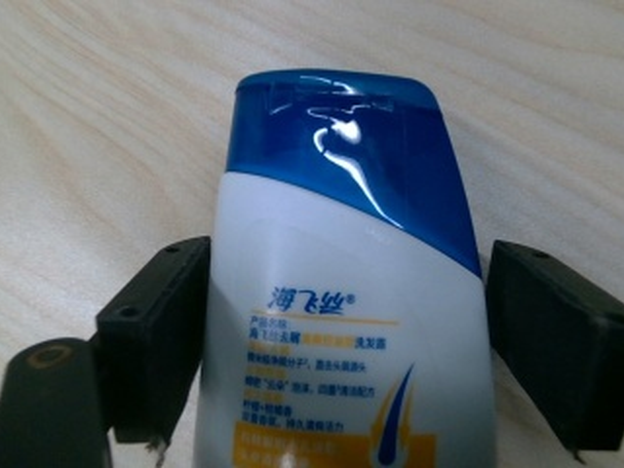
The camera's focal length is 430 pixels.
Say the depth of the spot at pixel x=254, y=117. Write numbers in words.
seven centimetres

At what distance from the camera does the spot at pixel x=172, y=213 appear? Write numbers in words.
eleven centimetres

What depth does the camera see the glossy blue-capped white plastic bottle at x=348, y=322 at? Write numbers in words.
eight centimetres

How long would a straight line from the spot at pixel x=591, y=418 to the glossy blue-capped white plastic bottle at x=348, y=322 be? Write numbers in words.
four centimetres

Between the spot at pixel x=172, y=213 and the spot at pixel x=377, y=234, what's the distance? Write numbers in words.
six centimetres

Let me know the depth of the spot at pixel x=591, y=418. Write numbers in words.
seven centimetres

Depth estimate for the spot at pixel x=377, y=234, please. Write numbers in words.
seven centimetres

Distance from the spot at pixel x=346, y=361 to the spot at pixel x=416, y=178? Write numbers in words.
three centimetres

